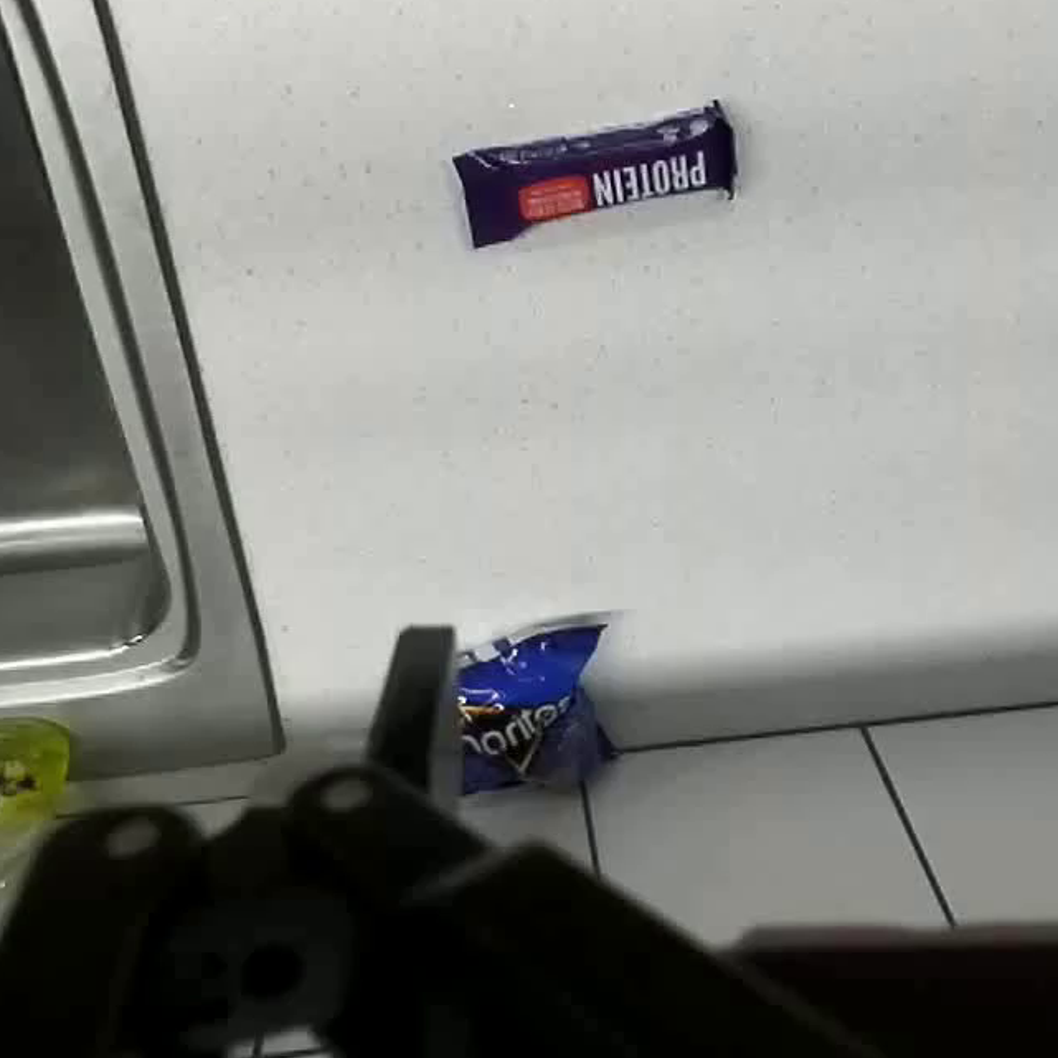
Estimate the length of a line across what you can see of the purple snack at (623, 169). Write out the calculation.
Physical span: about 14.0 cm
Opposite edges: (463, 202), (737, 147)
Span in pixels = sqrt((737 - 463)^2 + (202 - 147)^2) = 279 px
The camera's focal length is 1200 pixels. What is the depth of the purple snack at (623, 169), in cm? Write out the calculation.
Distance = focal length * physical span / span in pixels = 1200 * 14.0 / 279 = 60.2 cm
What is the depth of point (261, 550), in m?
0.72
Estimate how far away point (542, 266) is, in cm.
64.3
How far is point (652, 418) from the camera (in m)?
0.70
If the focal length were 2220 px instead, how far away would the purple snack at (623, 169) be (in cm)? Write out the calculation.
Distance = focal length * physical span / span in pixels = 2220 * 14.0 / 279 = 111.4 cm
